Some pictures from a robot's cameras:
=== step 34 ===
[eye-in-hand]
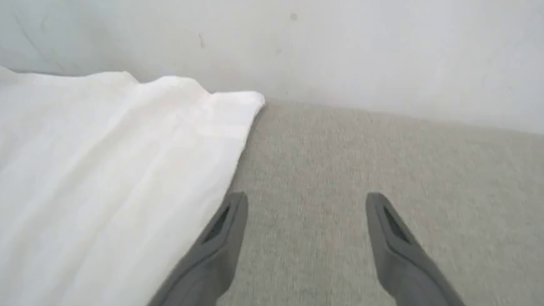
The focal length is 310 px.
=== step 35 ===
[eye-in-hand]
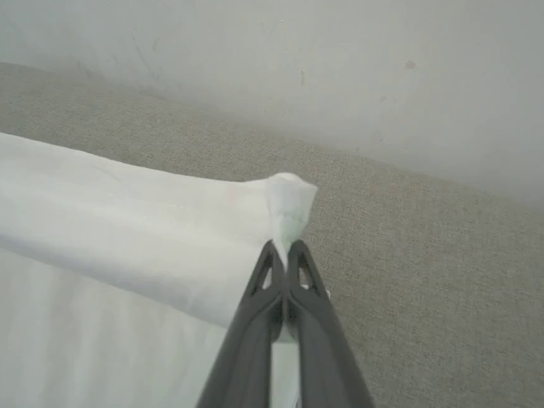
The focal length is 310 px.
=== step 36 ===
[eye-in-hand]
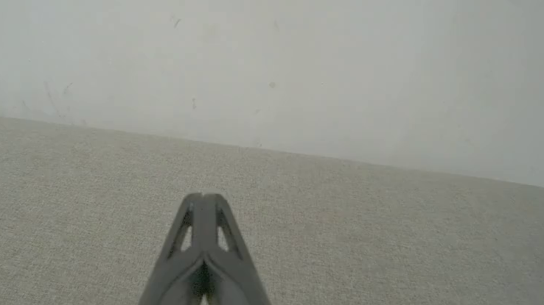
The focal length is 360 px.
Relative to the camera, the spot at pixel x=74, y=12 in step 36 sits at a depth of twenty inches.
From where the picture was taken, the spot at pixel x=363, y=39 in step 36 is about twenty-one inches away.
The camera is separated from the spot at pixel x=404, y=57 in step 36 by twenty-two inches.
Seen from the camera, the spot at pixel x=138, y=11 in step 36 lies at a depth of twenty inches.
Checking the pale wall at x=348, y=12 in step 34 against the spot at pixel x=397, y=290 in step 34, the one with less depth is the spot at pixel x=397, y=290 in step 34.
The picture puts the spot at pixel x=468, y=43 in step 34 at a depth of fifteen inches.
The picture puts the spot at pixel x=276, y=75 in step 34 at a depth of eighteen inches.
